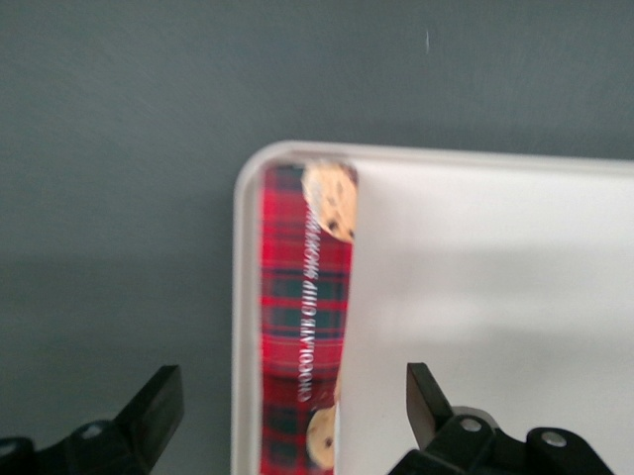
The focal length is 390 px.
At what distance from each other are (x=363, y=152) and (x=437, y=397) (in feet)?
0.46

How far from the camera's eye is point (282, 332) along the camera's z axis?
0.618 ft

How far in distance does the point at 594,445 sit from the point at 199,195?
29.7 centimetres

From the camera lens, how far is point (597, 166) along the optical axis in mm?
221

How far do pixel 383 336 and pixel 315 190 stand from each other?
108 millimetres

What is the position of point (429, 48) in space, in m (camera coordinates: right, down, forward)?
(0.060, -0.106, 0.208)

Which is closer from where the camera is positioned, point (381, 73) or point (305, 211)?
point (305, 211)

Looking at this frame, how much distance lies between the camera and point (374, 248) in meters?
0.23

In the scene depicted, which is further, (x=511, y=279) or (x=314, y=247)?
(x=511, y=279)

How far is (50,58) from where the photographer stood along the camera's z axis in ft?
0.68

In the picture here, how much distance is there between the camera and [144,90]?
21.1 centimetres

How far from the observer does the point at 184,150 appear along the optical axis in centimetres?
21.6

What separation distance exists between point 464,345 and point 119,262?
0.21 meters

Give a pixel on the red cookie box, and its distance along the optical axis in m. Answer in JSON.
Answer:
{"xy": [305, 328], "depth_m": 0.188}

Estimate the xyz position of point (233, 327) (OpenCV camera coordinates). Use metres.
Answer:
(-0.053, 0.052, 0.237)

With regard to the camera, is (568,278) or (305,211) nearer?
(305,211)

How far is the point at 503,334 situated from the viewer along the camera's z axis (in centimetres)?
23.6

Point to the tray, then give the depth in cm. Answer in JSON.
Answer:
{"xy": [475, 288], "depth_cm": 23.1}

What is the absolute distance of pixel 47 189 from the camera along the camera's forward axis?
219 millimetres
